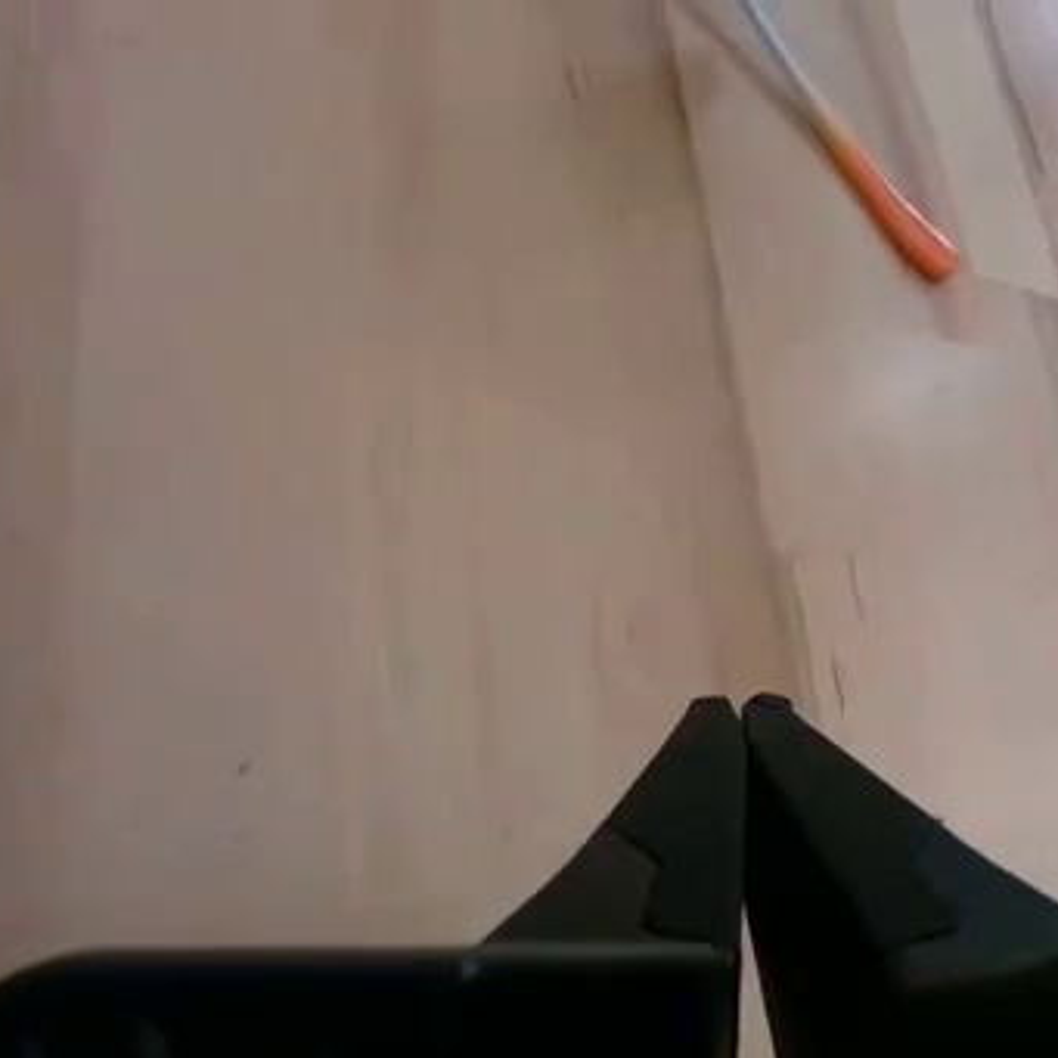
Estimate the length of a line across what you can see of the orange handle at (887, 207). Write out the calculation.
Real size ≈ 5.4 cm
Endpoints: (813, 127), (950, 275)
Size in the image = sqrt((950 - 813)^2 + (275 - 127)^2) = 202 px
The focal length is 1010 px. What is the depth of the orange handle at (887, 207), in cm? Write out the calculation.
Distance from the camera = focal length * real size / size in the image = 1010 * 5.4 / 202 = 27.0 cm
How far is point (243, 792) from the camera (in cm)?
13.8
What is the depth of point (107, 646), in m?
0.136
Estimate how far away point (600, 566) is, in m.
0.182
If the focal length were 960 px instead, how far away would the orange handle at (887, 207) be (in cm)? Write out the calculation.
Distance from the camera = focal length * real size / size in the image = 960 * 5.4 / 202 = 25.7 cm
